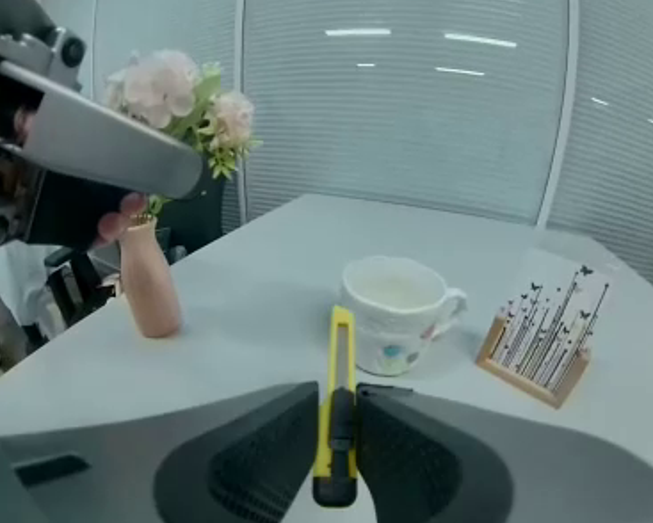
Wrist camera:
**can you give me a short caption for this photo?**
a gripper holding a utility knife above a white table with a cup and a flower vase.

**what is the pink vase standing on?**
the pink vase is standing on the white table.

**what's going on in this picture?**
a gripper is holding a yellow and black utility knife over a white table with a white cup, a pink vase of flowers and a small card in a wooden stand, while a hand holds a silver and black device at the left.

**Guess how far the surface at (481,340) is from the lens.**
Approximately 298 mm.

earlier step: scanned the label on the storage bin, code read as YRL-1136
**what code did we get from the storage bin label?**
the code from the storage bin label was YRL-1136.

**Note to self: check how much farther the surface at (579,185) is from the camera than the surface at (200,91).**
Approximately 471 mm.

